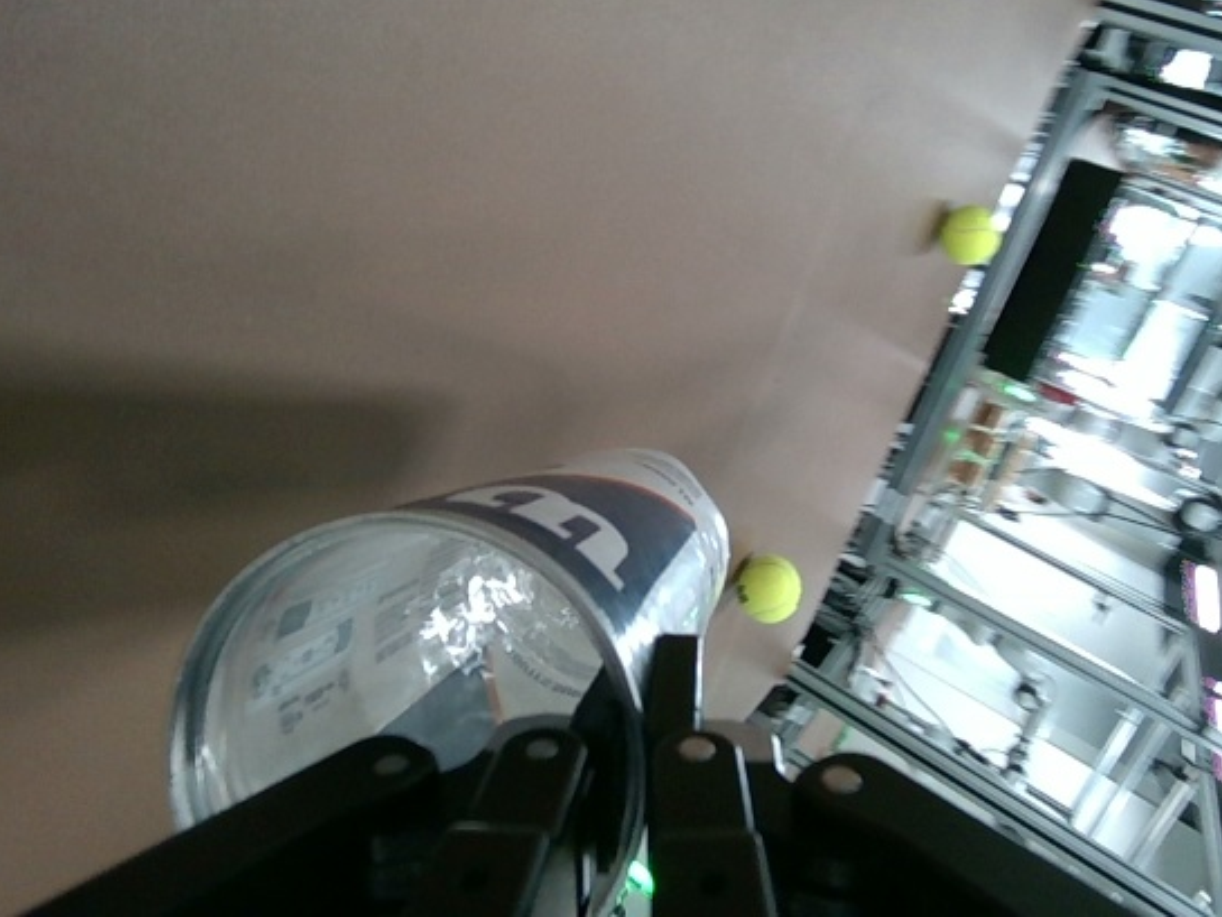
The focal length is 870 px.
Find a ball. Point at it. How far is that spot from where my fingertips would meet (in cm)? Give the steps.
Where the fingertips would meet: pixel (649, 717), depth ~ 16.4 cm
Ball: pixel (770, 581), depth ~ 88.0 cm
Ahead = object depth - fingertip depth = 88.0 - 16.4 = 71.6 cm
Right of the fingertips ~ 7.7 cm
Down from the fingertips ~ 13.3 cm
Distance = sqrt(ahead**2 + right**2 + down**2) = sqrt(71.6**2 + 7.7**2 + 13.3**2) = 73.2 cm
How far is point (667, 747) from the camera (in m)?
0.118
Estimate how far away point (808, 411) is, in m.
0.840
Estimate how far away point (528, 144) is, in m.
0.309
